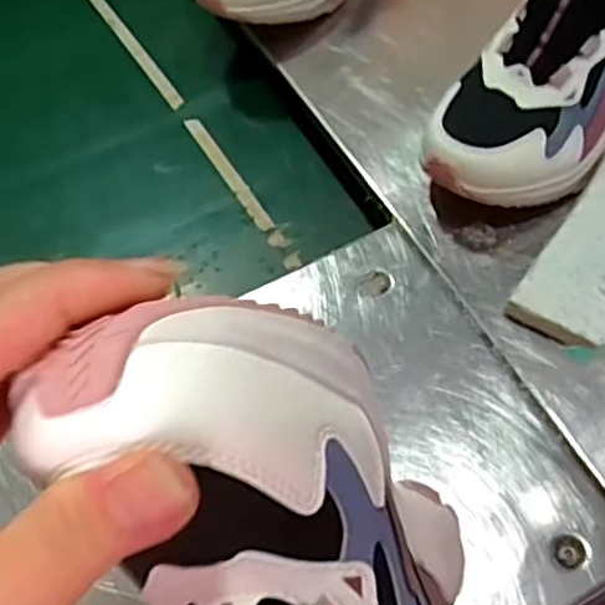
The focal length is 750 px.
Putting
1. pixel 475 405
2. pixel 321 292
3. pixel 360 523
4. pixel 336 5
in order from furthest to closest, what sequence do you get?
pixel 336 5 > pixel 321 292 > pixel 475 405 > pixel 360 523

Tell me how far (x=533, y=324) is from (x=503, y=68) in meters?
0.151

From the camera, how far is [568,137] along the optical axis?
0.434 meters

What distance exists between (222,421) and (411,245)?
324 millimetres

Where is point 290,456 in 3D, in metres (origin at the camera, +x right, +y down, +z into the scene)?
(-0.003, 0.034, 0.163)

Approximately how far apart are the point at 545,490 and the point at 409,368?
9.5 cm

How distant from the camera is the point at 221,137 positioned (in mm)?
564

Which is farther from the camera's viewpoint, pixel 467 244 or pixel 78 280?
pixel 467 244

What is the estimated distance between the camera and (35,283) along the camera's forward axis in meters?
0.152

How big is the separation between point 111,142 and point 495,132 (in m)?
0.293

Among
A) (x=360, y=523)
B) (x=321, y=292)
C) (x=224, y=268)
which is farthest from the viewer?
(x=224, y=268)

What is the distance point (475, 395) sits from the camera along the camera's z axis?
40.5 cm

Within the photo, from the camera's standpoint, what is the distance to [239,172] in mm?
544

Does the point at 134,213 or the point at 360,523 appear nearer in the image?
the point at 360,523

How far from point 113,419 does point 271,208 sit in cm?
39.0

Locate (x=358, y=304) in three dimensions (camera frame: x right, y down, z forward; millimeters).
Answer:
(33, 2, 439)

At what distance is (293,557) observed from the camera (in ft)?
0.577

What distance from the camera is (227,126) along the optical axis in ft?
1.866

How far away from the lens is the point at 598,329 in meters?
0.400

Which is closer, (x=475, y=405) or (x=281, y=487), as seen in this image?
(x=281, y=487)

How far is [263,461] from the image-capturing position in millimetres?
159

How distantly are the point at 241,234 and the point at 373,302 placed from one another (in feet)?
0.404

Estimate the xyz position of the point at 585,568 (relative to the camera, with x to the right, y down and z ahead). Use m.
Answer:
(0.136, 0.128, 0.353)
